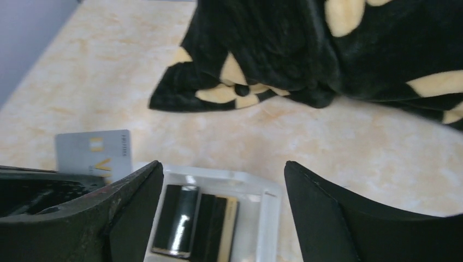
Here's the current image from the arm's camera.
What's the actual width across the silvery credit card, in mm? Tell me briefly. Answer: My estimate is 34 millimeters.
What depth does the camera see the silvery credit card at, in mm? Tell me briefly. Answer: About 185 millimeters from the camera.
